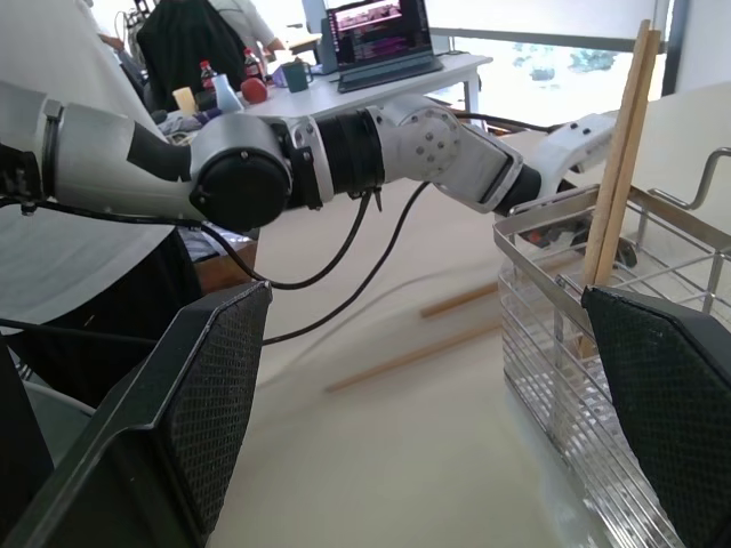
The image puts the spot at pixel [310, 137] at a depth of 0.310 m.
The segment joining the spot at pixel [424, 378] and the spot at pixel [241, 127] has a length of 0.226 m.
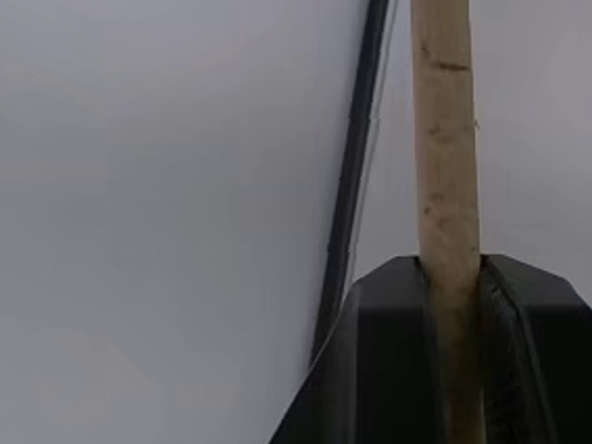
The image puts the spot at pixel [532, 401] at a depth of 0.067 m.
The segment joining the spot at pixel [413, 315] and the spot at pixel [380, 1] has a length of 0.894 m.
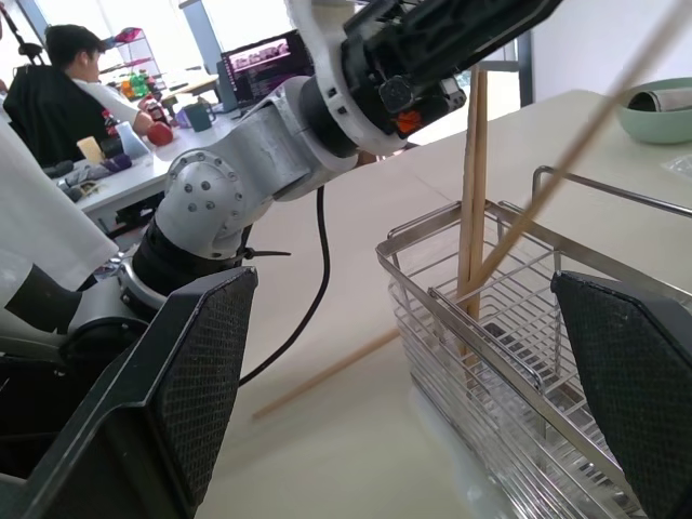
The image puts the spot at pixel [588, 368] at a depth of 0.087 m.
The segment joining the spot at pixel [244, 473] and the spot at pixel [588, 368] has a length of 0.297 m.
